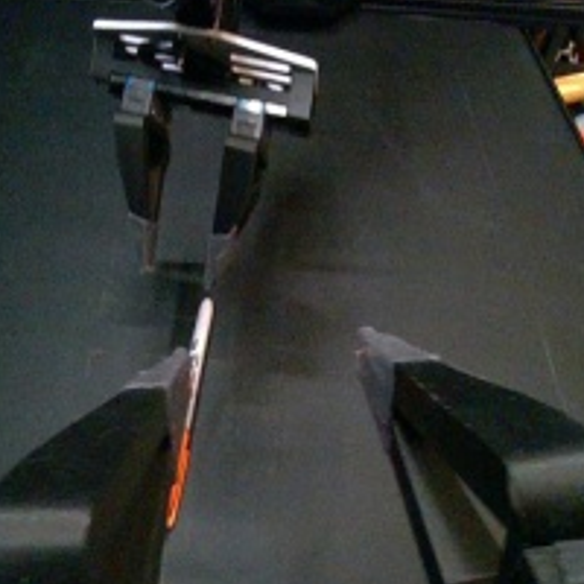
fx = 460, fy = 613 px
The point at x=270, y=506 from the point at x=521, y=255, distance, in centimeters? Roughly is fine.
They're about 28 cm apart.
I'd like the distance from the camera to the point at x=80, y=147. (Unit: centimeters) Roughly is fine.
I'd estimate 44 cm.
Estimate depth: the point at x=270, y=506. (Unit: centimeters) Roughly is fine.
29 cm, roughly.
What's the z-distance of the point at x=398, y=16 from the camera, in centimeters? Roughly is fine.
About 61 cm from the camera.
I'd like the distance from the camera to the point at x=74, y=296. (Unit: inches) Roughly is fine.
I'd say 14 in.
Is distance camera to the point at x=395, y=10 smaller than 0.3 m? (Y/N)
N
